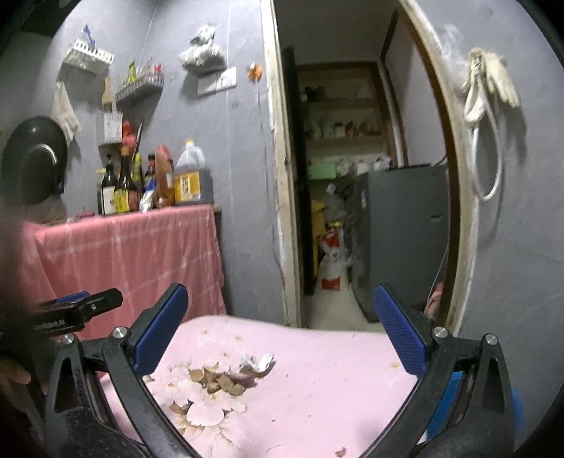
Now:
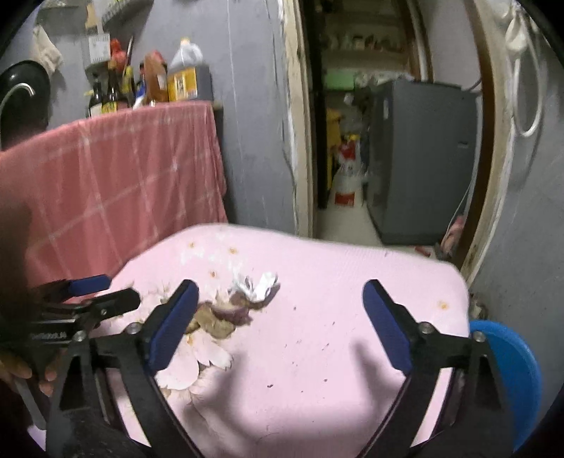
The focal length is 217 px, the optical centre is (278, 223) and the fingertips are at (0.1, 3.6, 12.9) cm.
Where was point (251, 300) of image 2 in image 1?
[256, 371]
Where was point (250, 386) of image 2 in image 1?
[260, 421]
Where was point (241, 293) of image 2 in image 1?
[248, 367]
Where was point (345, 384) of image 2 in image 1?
[325, 417]
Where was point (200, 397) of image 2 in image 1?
[227, 429]
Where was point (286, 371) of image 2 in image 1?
[283, 411]
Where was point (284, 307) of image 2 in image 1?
[279, 375]
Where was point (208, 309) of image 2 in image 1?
[226, 377]
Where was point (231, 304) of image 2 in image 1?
[242, 373]
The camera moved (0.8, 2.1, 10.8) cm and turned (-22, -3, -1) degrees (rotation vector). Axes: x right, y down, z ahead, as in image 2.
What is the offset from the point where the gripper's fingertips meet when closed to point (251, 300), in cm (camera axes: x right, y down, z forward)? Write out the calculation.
Match in image 1: (256, 371)
Lens distortion: too large to triangulate
Depth by eye: about 20.5 cm
Right of the camera: about -2.7 cm
Down from the camera: about 7.6 cm
From the fingertips = (right, down, depth) - fingertips = (-2.7, 7.6, 20.5) - (0.1, 3.6, 12.9) = (-2.8, 4.0, 7.6) cm
Between the fingers? no
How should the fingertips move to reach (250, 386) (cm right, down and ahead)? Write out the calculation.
Match in image 1: (260, 421)
Lens distortion: too large to triangulate
Depth by eye: about 12.4 cm
Right of the camera: about -2.0 cm
Down from the camera: about 11.8 cm
From the fingertips = (right, down, depth) - fingertips = (-2.0, 11.8, 12.4) - (0.1, 3.6, 12.9) = (-2.1, 8.2, -0.5) cm
Between the fingers? no
